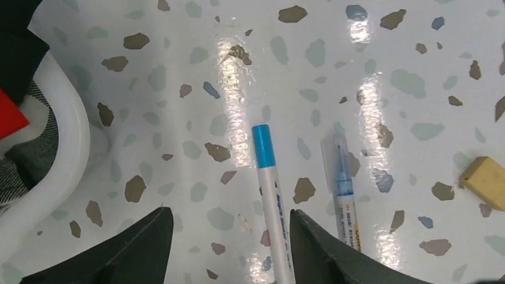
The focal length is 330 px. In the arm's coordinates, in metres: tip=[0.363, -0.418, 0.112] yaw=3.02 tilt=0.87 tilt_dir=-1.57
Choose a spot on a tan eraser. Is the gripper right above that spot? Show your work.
Tan eraser: pixel (486, 176)
Spot straight below the gripper: (253, 196)
Gap right in the picture ~ 0.156 m
Gap up in the picture ~ 0.016 m
Picture right, in the arm's axes = (cos(yaw), sin(yaw)) = (cos(3.02), sin(3.02)) = (-0.993, 0.121)
Picture up, in the arm's axes = (-sin(yaw), cos(yaw)) = (-0.121, -0.993)
Move = gap right * picture right + gap up * picture up = 0.156 * (-0.993, 0.121) + 0.016 * (-0.121, -0.993) = (-0.157, 0.003) m
Target = tip + move = (0.363, -0.418) + (-0.157, 0.003) = (0.206, -0.415) m
Length of the move = sqrt((-0.157)**2 + 0.003**2) = 0.157 m
Lined up (within 0.02 m)? 0.157 >= 0.02, so no
